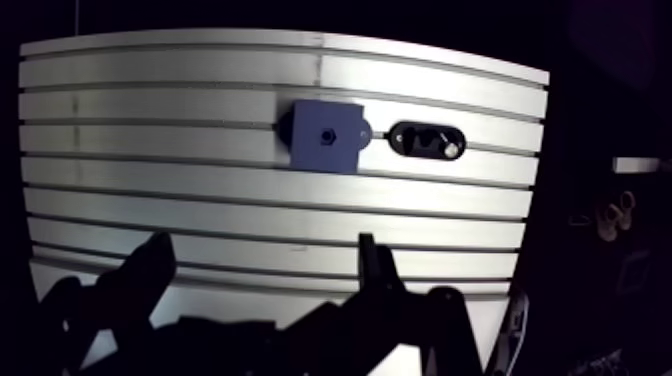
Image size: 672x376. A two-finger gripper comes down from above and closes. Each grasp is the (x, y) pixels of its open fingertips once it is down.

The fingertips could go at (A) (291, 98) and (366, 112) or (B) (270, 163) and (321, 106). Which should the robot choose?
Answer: A

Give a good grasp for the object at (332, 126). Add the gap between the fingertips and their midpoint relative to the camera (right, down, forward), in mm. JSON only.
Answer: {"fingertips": [[286, 130], [364, 137]], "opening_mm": 90, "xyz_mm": [-7, -75, 439]}

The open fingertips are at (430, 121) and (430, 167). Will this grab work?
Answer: Yes

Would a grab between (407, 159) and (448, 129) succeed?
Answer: No

